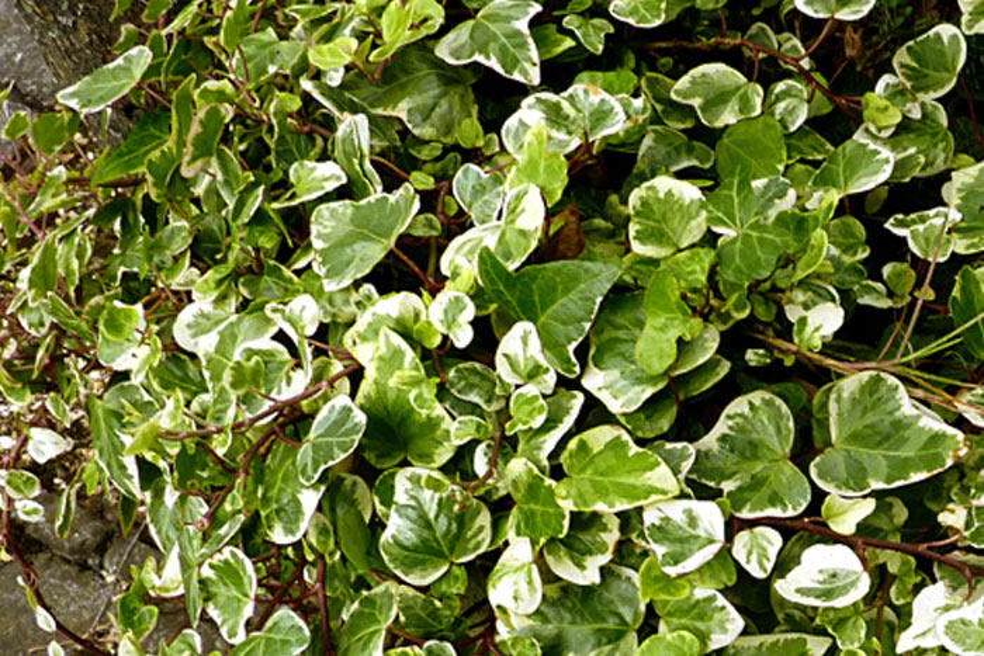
1. Can you measure the variegated ivy leaf @ [882, 438] to the surface at [402, 408]?
About 17.5 cm
2. How far is the surface at [402, 408] from me, looking through this camera?
About 45.3 cm
3. How far away does the surface at [342, 18] sit from the point where this was shot?
About 50.6 cm
4. Report the point-to-point distance between the surface at [342, 18] and the surface at [246, 447].
About 18.1 cm
5. What's the distance from my viewpoint to the variegated ivy leaf @ [882, 438]?
About 44.2 cm
